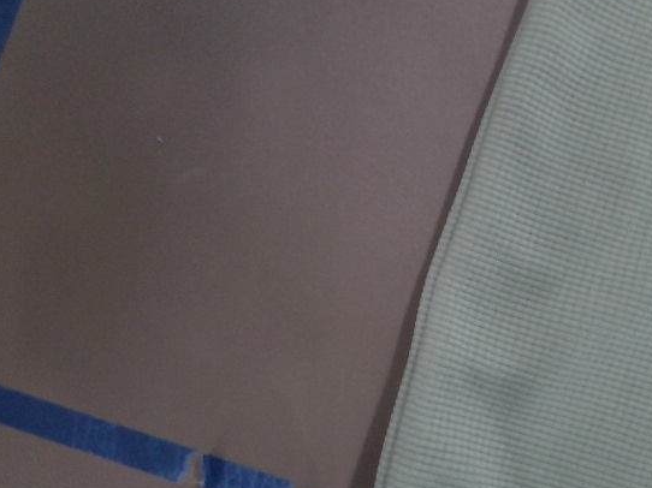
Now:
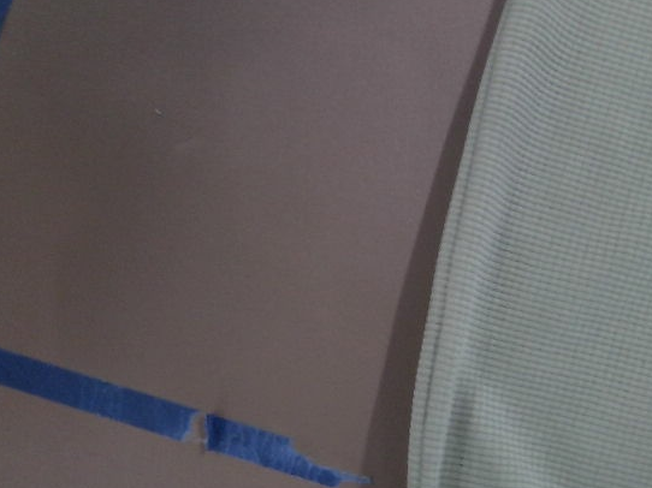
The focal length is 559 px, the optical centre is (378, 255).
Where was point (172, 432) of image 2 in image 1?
[167, 472]
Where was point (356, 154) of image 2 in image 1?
[363, 183]
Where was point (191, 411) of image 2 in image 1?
[188, 451]
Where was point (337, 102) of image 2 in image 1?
[343, 129]
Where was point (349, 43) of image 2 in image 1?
[356, 67]
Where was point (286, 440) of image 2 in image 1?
[286, 483]
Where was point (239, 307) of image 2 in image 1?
[239, 342]
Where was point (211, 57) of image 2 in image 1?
[212, 80]
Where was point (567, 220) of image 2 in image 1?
[582, 254]
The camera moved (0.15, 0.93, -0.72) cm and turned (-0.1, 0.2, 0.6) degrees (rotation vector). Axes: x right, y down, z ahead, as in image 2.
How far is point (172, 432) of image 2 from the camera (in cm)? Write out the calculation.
Same point in image 1: (167, 472)
Lens distortion: small
With the camera's turn undone = (167, 472) rotated by (0.1, -0.2, -0.6) degrees = (167, 473)
Shift in y = 473 − 432 = 41 px
Pixels from centre = 473 − 255 = 218 px
Depth = (focal length × move down − pixels from centre × move ahead) ÷ shift = (559 × 0.93 − 218 × (-0.72)) ÷ 41 = (519.87 − (-156.96)) ÷ 41 = 676.83 ÷ 41 = 16.5 cm
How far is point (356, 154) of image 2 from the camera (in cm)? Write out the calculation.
Same point in image 1: (363, 183)
Lens distortion: small
With the camera's turn undone = (363, 183) rotated by (0.1, -0.2, -0.6) degrees = (360, 182)
Shift in y = 182 − 154 = 28 px
Pixels from centre = 182 − 255 = -73 px
Depth = (focal length × move down − pixels from centre × move ahead) ÷ shift = (559 × 0.93 − (-73) × (-0.72)) ÷ 28 = (519.87 − 52.56) ÷ 28 = 467.31 ÷ 28 = 16.7 cm
